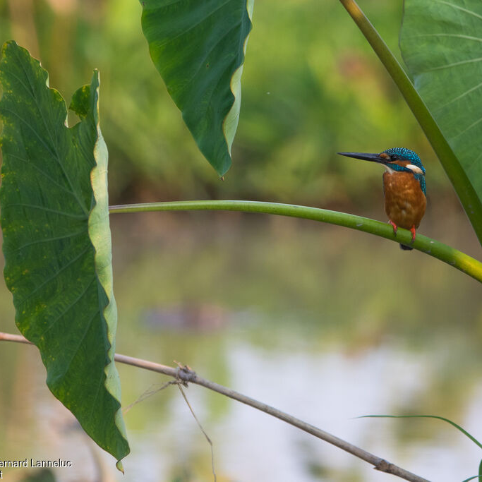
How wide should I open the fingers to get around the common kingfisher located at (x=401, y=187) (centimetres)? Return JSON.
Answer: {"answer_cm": 4.5}
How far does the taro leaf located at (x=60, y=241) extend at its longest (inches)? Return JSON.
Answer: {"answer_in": 16.5}
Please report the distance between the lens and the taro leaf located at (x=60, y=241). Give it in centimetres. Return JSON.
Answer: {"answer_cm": 115.0}
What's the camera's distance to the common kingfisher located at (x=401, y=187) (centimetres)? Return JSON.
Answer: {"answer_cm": 120.5}
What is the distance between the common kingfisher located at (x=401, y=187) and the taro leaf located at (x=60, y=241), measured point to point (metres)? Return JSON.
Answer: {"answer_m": 0.354}
